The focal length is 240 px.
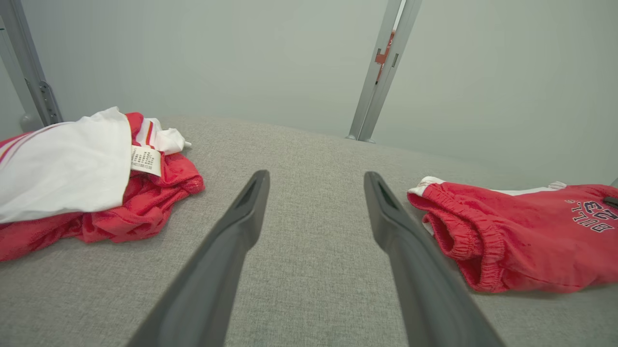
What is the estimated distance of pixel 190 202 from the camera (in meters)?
0.242

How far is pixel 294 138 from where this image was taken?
1.326ft

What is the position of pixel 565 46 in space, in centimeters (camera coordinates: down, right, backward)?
(-32.0, 68.6, -59.2)

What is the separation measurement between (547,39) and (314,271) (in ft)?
2.773

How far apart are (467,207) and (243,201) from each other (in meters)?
0.231

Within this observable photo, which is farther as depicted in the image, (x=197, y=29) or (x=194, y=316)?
(x=197, y=29)

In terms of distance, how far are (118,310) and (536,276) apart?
33.1 centimetres

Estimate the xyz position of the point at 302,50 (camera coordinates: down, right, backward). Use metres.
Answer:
(-0.313, -0.017, -0.638)

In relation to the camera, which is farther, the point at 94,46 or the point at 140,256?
the point at 94,46

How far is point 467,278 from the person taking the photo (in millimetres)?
215

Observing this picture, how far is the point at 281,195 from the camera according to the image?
27.1cm

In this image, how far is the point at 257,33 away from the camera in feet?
2.036

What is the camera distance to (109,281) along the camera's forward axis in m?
0.170

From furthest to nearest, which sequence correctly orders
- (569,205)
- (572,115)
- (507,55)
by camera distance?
(572,115), (507,55), (569,205)

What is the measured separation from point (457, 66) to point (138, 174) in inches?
29.97

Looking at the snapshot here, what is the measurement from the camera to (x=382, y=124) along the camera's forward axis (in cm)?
74.2

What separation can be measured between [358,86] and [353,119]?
0.339 feet

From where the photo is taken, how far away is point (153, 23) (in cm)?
61.5

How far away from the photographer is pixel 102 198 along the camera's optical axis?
0.177 meters

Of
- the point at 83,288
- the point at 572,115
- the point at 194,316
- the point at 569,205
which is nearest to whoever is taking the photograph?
the point at 194,316

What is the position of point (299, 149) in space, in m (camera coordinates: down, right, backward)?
(-0.026, -0.015, -0.367)

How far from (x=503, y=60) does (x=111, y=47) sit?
1.092 meters

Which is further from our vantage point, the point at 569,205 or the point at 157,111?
the point at 157,111
